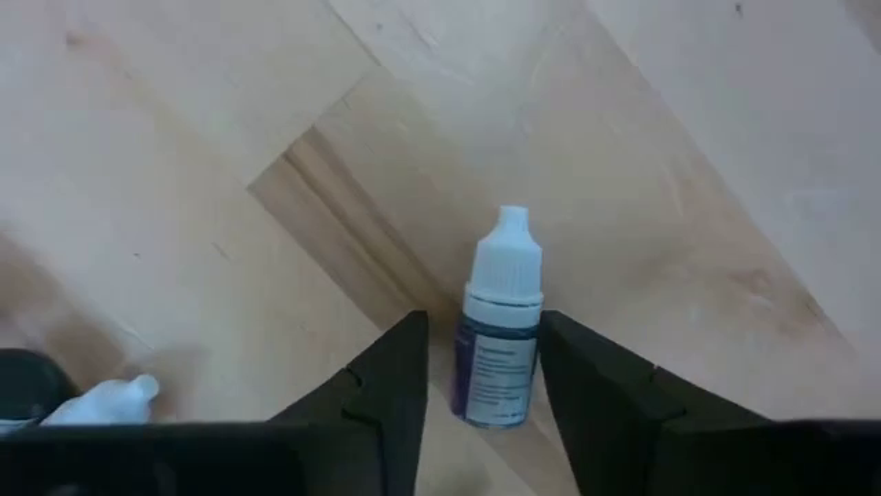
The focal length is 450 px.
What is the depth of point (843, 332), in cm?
11.1
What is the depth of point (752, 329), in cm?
11.1
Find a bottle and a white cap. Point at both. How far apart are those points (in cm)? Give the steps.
Bottle: pixel (497, 331), depth ~ 9.6 cm
White cap: pixel (505, 270), depth ~ 9.8 cm
Gap across the image ~ 1.3 cm
Depth gap = 9.8 - 9.6 = 0.2 cm
Straight-line distance = sqrt(gap across the image**2 + depth gap**2) = sqrt(1.3**2 + 0.2**2) = 1.3 cm
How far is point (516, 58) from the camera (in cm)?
10.2
